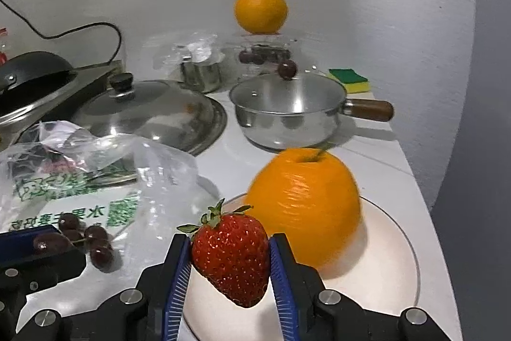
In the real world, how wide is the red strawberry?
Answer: About 3.0 centimeters.
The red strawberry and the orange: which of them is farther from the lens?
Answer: The orange.
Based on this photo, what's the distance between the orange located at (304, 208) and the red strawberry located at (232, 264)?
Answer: About 9.1 centimeters.
